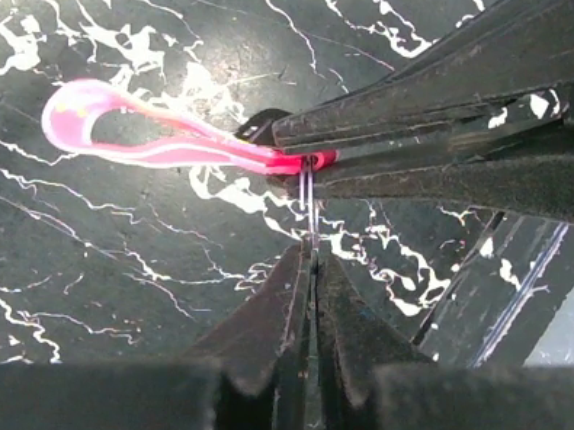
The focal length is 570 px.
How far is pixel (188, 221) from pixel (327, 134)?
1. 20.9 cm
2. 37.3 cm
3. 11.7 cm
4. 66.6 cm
1.
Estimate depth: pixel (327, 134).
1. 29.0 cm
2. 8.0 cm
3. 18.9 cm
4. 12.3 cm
4.
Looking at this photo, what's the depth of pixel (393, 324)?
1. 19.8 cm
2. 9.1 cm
2.
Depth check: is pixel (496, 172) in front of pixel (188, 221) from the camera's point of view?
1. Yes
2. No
1.
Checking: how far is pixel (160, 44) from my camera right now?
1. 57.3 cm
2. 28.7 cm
2.
